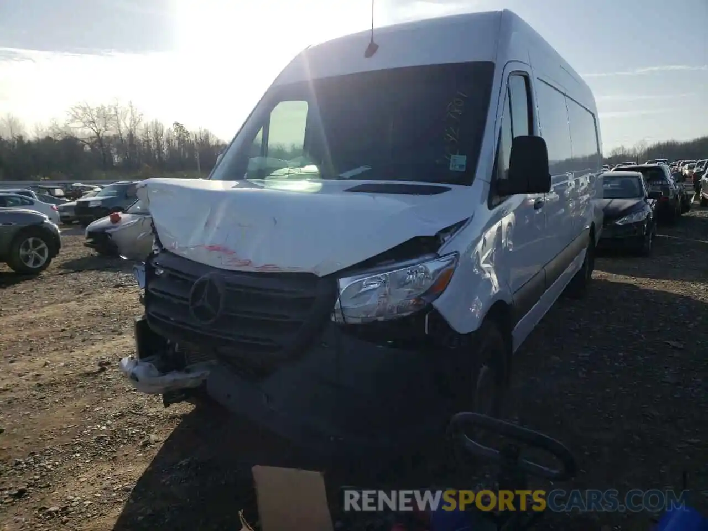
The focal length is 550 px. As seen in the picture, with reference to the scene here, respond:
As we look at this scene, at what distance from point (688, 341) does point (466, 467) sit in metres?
3.67

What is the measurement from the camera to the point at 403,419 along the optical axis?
93.3 inches

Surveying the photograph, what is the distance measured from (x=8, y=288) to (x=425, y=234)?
9.35m

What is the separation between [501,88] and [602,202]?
19.5 ft

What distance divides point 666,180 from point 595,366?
13.7 m

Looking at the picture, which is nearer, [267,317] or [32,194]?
[267,317]

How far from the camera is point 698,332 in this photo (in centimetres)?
576

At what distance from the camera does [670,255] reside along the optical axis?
10930 millimetres

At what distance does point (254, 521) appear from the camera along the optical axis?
2.77 metres

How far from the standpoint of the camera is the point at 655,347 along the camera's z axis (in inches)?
210

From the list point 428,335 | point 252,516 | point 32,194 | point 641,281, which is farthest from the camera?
point 32,194

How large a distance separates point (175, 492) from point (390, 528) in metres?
1.23

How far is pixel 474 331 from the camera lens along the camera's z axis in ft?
8.61

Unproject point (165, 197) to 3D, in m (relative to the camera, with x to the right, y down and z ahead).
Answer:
(-1.07, -0.39, 3.12)

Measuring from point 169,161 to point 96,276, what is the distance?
60.4 meters

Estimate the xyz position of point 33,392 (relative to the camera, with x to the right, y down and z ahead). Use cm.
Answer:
(-264, 105, 454)

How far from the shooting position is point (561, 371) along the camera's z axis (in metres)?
4.78

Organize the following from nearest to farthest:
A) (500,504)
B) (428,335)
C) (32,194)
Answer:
1. (500,504)
2. (428,335)
3. (32,194)

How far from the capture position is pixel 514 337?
139 inches

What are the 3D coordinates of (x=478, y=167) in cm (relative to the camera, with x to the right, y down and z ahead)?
(69, -54, 305)

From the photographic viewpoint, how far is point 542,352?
5289mm

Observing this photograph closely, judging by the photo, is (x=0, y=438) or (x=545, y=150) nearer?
(x=545, y=150)

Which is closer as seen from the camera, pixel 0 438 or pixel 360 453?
pixel 360 453
